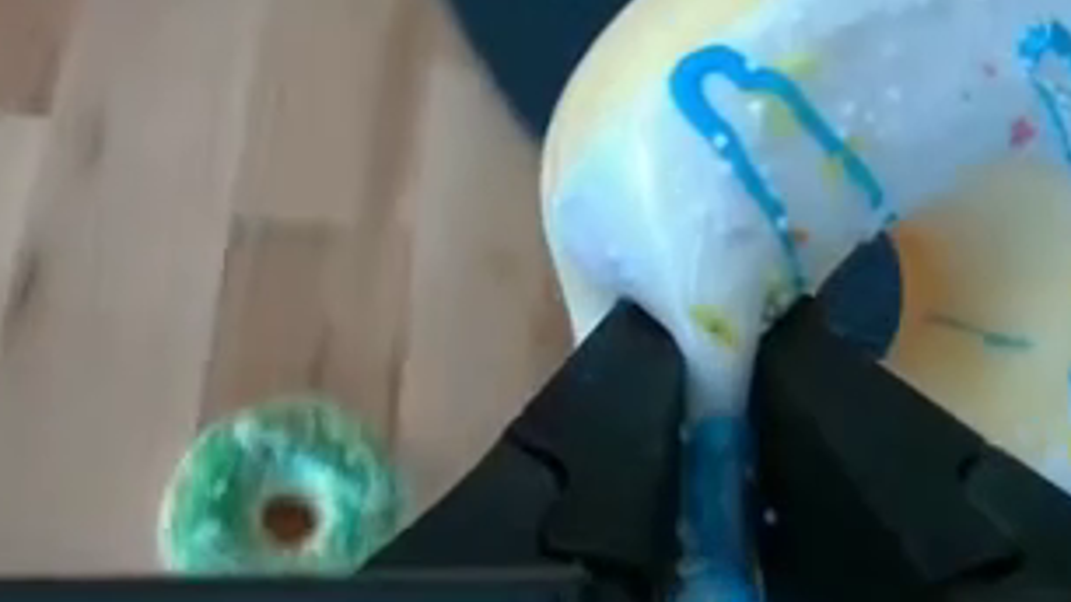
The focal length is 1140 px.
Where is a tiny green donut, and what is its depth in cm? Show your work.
Pixel: (281, 505)
Edge pixels: (169, 486), (400, 486)
Span in the image = 400 − 169 = 231 px
Real span ≈ 4.6 cm
Depth = focal length × real span / span in the image = 1140 × 4.6 / 231 = 22.7 cm
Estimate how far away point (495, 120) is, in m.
0.30
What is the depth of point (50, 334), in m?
0.25
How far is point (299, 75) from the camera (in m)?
0.29
